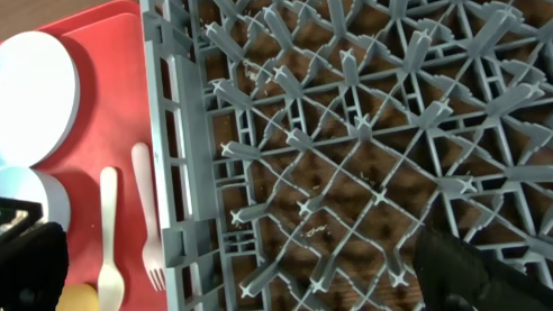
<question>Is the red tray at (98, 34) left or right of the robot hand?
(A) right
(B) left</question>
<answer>B</answer>
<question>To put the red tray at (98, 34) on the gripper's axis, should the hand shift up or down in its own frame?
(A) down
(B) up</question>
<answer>A</answer>
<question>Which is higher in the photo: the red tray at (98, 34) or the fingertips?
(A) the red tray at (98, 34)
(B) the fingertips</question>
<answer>A</answer>
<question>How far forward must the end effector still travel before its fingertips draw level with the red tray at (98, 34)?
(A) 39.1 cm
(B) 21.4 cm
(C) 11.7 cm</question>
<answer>A</answer>
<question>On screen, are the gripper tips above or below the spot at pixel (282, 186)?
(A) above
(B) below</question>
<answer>B</answer>
